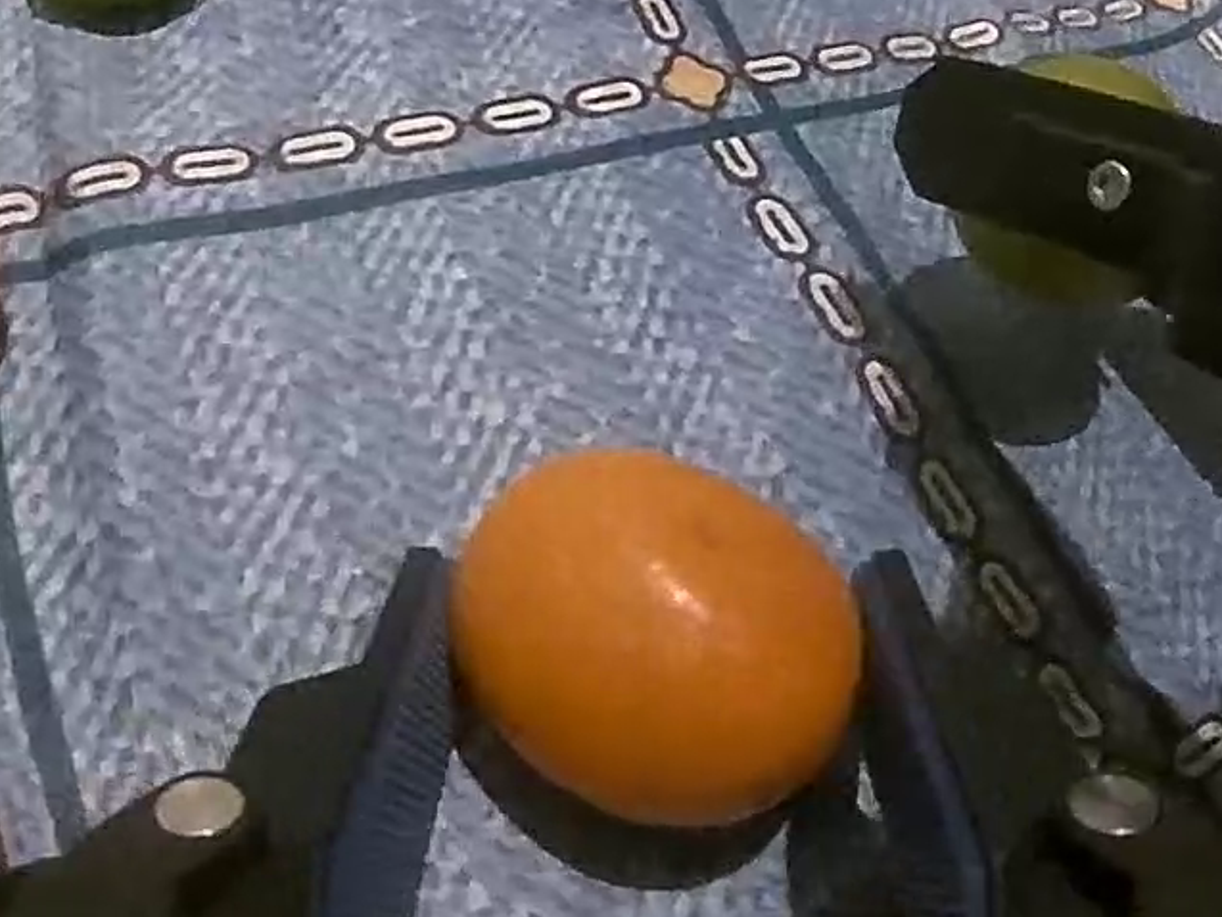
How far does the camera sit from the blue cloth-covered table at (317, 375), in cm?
14.0
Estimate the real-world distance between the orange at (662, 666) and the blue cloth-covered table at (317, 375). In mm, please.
62
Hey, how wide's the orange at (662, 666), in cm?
4.1
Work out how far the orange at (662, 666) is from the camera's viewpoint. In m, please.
0.100
